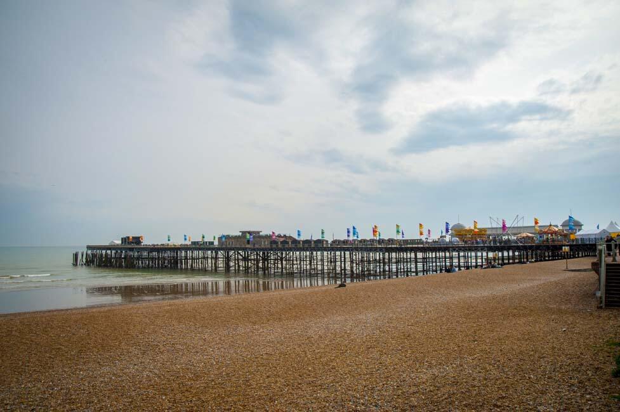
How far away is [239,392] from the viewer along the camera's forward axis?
689 cm

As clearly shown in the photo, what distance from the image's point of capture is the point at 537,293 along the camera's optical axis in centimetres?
1605

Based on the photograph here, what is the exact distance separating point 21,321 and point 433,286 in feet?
65.0

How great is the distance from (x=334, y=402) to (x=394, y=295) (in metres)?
12.8

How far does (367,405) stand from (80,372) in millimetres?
6755

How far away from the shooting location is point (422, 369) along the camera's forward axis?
7469 millimetres

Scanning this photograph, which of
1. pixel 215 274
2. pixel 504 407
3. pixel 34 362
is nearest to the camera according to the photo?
pixel 504 407

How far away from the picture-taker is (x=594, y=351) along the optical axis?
25.1 ft

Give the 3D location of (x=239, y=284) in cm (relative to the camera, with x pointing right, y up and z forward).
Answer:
(-624, -700, 3297)

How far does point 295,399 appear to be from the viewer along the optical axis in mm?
6465

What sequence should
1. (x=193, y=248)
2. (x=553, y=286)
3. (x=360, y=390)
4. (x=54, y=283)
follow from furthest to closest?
(x=193, y=248), (x=54, y=283), (x=553, y=286), (x=360, y=390)

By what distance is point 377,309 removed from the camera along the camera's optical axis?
14.8 meters

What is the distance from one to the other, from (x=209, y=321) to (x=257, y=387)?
7404mm

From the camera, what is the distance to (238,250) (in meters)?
53.8

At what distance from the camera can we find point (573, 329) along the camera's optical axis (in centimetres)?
959

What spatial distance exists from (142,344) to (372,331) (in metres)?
6.74

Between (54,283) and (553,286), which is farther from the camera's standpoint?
(54,283)

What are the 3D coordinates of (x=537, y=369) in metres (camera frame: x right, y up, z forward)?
(4.32, -3.11, 7.07)

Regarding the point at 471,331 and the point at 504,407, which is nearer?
the point at 504,407

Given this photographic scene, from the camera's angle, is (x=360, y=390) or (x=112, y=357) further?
(x=112, y=357)

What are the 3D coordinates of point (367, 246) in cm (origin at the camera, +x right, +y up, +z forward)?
(735, -521, 4738)

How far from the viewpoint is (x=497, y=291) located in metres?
18.1

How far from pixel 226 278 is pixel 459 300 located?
95.7 ft
